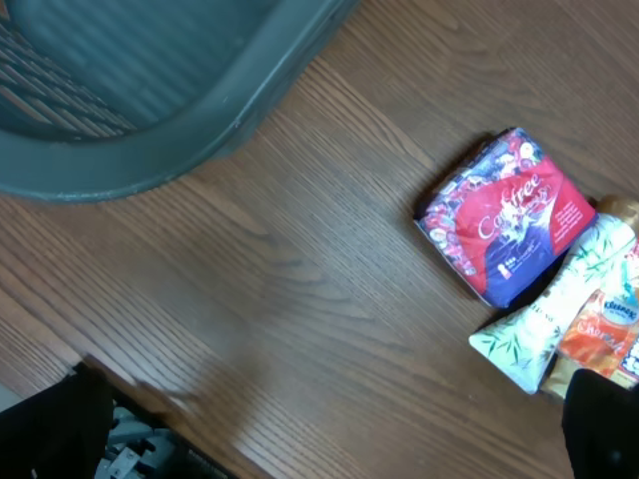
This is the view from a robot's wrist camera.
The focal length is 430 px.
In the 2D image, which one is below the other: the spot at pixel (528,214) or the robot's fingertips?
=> The robot's fingertips
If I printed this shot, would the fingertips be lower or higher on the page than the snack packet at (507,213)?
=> Lower
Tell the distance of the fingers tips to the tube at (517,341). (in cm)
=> 36.5 cm
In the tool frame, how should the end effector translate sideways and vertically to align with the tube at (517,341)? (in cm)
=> Right: 17.6 cm / down: 19.3 cm
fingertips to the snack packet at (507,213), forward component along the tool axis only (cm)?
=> 28.4 cm
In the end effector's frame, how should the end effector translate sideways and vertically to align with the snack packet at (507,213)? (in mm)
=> Right: 157 mm / down: 74 mm
